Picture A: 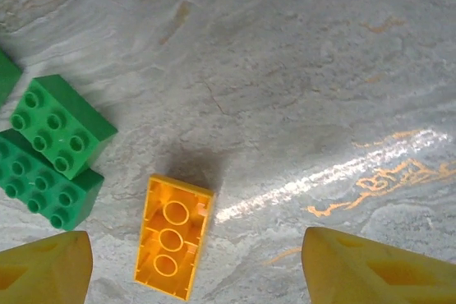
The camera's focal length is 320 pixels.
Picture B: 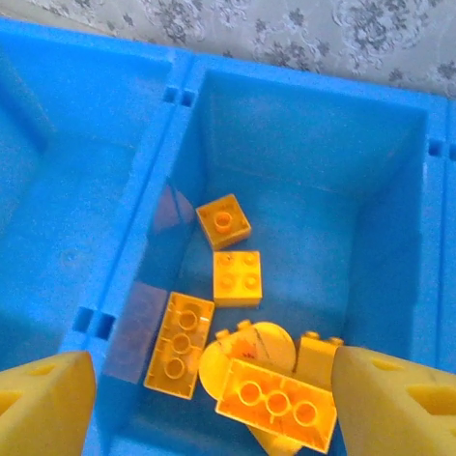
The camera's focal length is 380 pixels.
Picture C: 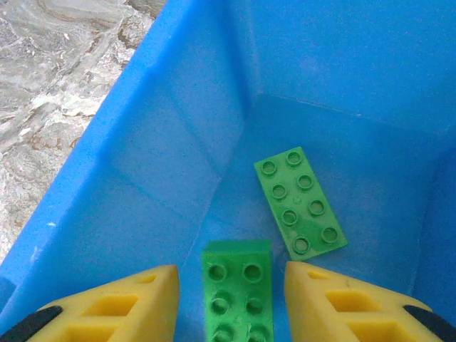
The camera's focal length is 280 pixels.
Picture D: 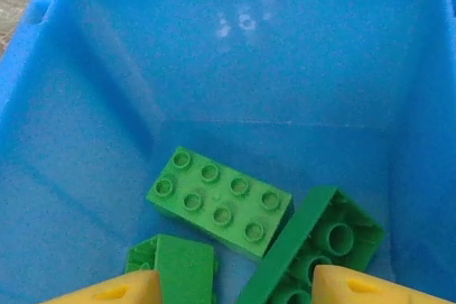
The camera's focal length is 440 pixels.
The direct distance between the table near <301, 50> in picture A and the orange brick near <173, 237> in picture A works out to 11 centimetres.
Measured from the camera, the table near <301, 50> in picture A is 14 centimetres away.
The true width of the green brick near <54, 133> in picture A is 5 centimetres.
